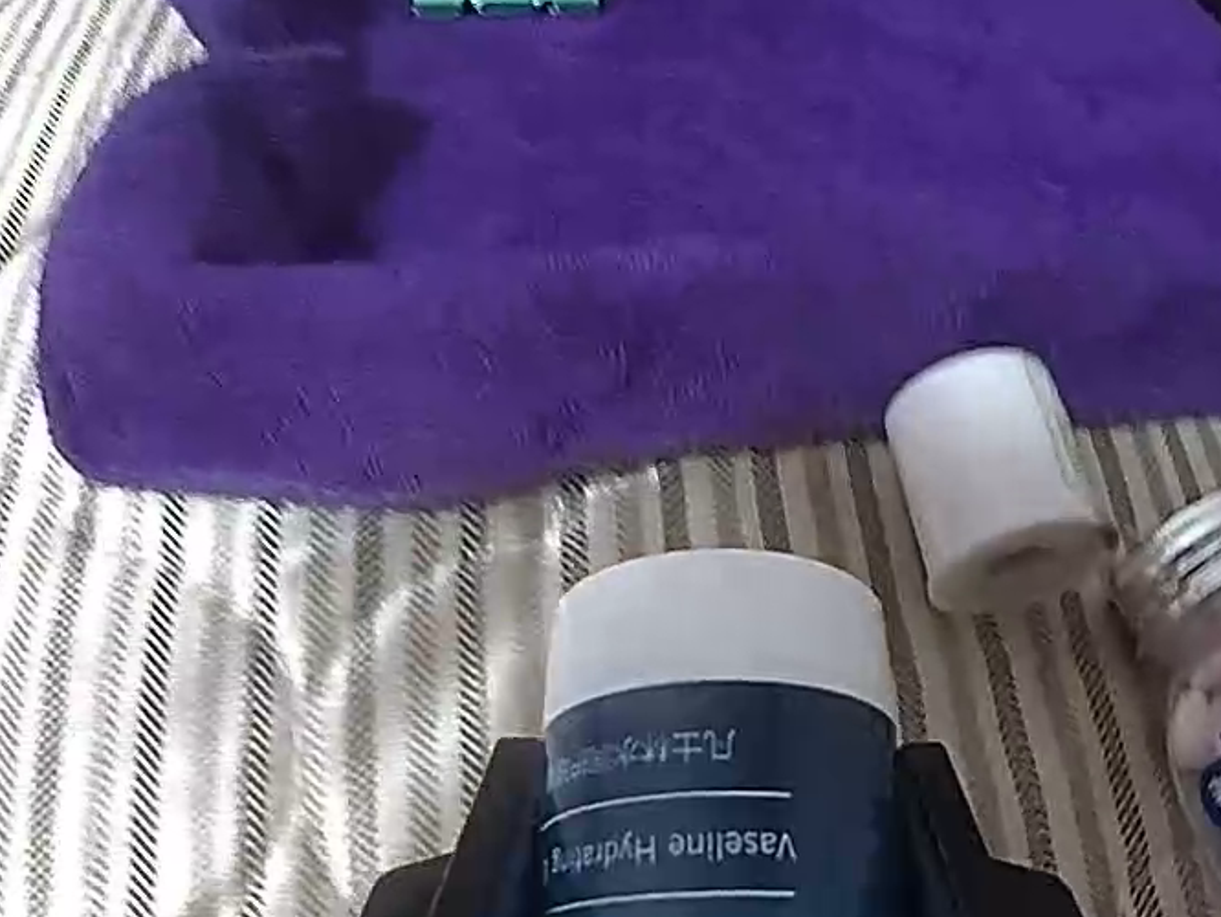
**What is the real-world size of the item at 994,477 at its longest? Answer in millimeters. A rough figure will do.**
Looks like 39 mm.

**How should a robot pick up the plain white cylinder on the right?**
Grip it gently around its curved sides, taking care not to make it roll or bump the jar beside it.

**Do you know how wide the item at 994,477 is? Answer in millimeters. A rough figure will do.**
The item at 994,477: about 26 mm.

**Estimate how far the item at 994,477 lies from the purple towel at 827,132 in the physical scene. Answer in millimeters. A rough figure will do.**
About 99 mm apart.

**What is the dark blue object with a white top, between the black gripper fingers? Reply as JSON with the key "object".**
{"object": "Vaseline container"}

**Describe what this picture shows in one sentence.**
A black gripper is around a dark blue Vaseline container with a white cap, over a striped cloth with a purple fabric, a small white cylinder and part of a clear jar on it.

